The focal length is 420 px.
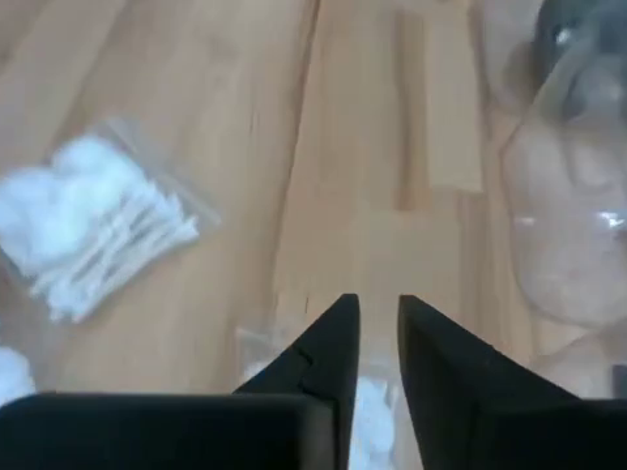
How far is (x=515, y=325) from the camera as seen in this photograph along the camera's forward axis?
0.819 feet

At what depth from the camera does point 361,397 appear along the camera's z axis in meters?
0.204

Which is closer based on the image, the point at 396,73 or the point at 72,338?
the point at 72,338

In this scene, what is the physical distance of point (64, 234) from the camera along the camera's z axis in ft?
0.688

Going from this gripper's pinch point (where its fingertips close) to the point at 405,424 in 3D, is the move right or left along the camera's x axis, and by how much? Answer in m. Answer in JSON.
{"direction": "right", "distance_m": 0.029}

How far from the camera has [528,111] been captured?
1.098 ft

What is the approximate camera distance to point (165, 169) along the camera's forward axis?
0.257 metres

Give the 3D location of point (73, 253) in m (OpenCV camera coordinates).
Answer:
(-0.114, 0.009, 0.210)

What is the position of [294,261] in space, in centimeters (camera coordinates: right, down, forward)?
(-1.0, 1.6, 24.6)

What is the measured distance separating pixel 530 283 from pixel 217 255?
0.645 ft

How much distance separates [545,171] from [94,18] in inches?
13.50

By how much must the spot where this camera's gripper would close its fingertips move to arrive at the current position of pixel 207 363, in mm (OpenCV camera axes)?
(-71, 45, 107)

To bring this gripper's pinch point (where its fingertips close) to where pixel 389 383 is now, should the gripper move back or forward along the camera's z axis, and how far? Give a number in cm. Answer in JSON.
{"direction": "forward", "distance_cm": 11.5}

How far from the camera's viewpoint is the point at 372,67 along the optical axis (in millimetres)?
327

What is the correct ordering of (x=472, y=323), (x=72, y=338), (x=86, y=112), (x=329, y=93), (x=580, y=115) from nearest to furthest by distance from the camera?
(x=72, y=338), (x=472, y=323), (x=86, y=112), (x=329, y=93), (x=580, y=115)

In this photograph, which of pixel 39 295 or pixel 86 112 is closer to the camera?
pixel 39 295

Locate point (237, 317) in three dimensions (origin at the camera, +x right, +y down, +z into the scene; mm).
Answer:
(-40, 44, 227)

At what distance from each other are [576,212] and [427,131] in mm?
125

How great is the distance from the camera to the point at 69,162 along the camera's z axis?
22.9 cm

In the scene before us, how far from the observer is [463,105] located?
0.325 m

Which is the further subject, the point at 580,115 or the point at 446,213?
the point at 580,115

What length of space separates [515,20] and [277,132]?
0.274 metres

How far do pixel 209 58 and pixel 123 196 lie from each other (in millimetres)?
131

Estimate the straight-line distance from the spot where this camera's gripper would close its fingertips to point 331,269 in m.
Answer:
0.140

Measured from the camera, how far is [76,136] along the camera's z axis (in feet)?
0.855

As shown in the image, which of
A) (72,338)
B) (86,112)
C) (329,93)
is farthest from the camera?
(329,93)
